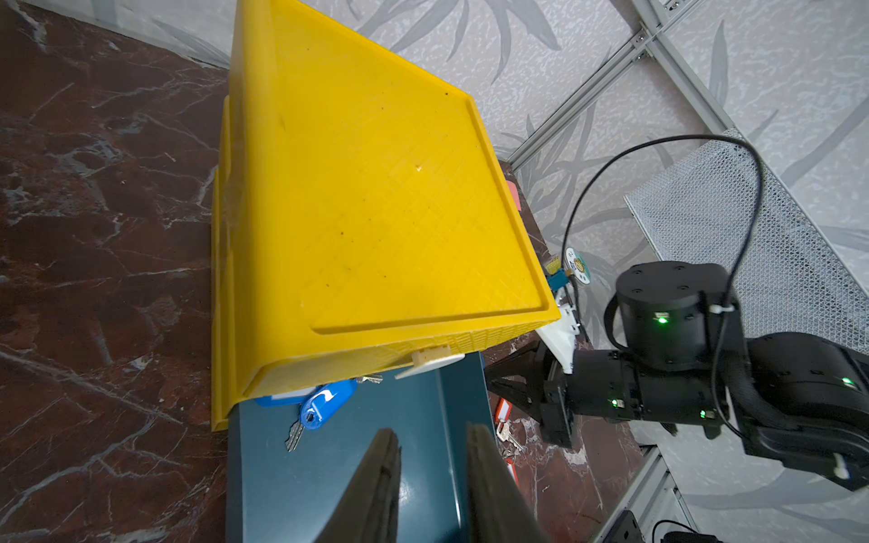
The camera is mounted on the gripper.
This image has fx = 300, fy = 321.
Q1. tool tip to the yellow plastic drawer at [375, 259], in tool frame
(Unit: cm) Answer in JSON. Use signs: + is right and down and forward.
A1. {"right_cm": -2.6, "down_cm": -2.8, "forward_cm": 6.7}

